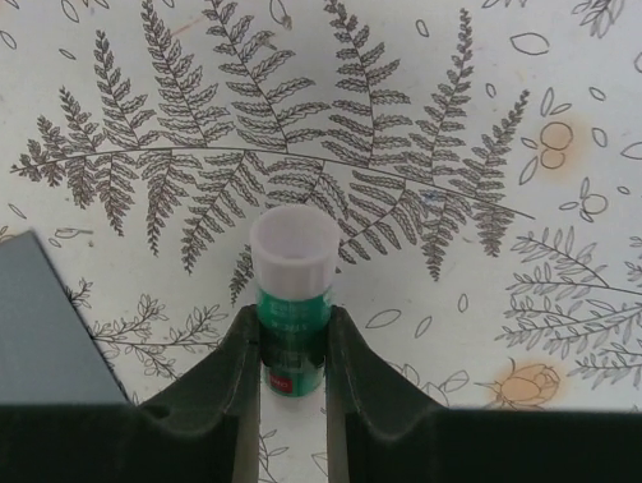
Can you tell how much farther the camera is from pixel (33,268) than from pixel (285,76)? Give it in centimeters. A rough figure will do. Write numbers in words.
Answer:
Two centimetres
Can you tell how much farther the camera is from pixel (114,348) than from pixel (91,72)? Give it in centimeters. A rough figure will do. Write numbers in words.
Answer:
Three centimetres
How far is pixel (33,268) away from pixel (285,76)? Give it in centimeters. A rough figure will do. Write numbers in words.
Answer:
Eleven centimetres
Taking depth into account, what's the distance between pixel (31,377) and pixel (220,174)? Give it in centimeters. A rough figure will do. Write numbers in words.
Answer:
Eleven centimetres
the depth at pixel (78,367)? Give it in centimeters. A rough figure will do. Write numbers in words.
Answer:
Eighteen centimetres
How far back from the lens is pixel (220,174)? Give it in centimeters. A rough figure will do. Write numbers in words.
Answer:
Sixteen centimetres
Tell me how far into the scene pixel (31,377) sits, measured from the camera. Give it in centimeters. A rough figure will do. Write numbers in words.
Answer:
Eighteen centimetres
